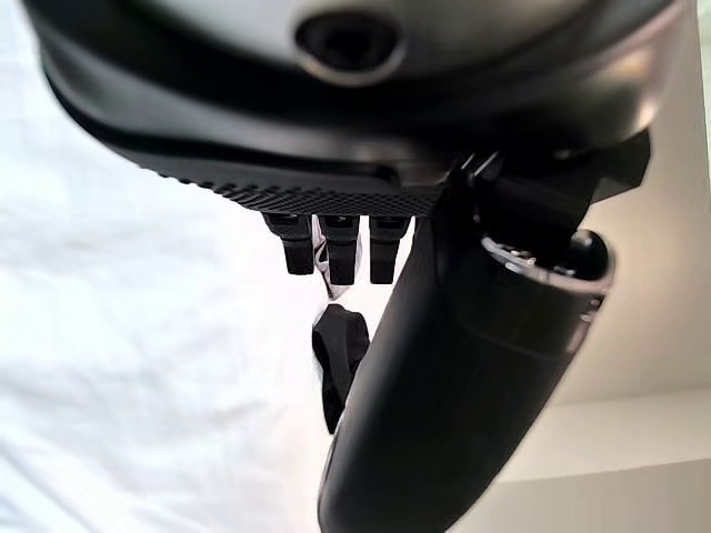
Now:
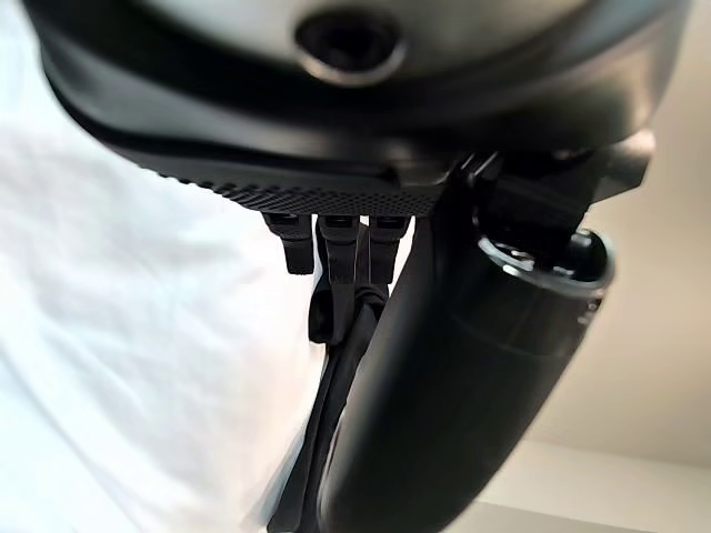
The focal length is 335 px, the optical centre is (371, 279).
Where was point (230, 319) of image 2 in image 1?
[279, 430]
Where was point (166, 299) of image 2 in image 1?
[228, 430]
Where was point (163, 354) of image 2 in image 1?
[235, 472]
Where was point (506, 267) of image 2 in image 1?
on the gripper
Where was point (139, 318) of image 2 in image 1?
[210, 450]
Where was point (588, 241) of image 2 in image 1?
on the gripper
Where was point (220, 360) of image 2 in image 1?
[279, 462]
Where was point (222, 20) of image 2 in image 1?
on the gripper
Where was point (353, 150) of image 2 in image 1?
on the gripper
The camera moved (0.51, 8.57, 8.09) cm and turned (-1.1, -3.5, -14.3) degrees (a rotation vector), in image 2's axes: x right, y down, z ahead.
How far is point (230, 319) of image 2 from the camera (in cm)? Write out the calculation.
In image 1: (279, 430)
Lens distortion: small
With the camera's turn undone = (279, 430) rotated by (1.1, 3.5, 14.3) degrees = (269, 396)
Shift in y = 396 - 319 = 77 px
Pixels from centre = 396 - 279 = 117 px
Depth = (focal length * move down - pixels from centre * move ahead) / shift = (335 * 8.57 - 117 * 8.09) / 77 = (2870.95 - 946.53) / 77 = 1924.42 / 77 = 25.0 cm
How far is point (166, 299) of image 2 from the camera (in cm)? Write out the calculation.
In image 1: (228, 430)
Lens distortion: small
With the camera's turn undone = (228, 430) rotated by (1.1, 3.5, 14.3) degrees = (222, 383)
Shift in y = 383 - 299 = 84 px
Pixels from centre = 383 - 279 = 104 px
Depth = (focal length * move down - pixels from centre * move ahead) / shift = (335 * 8.57 - 104 * 8.09) / 84 = (2870.95 - 841.36) / 84 = 2029.59 / 84 = 24.2 cm
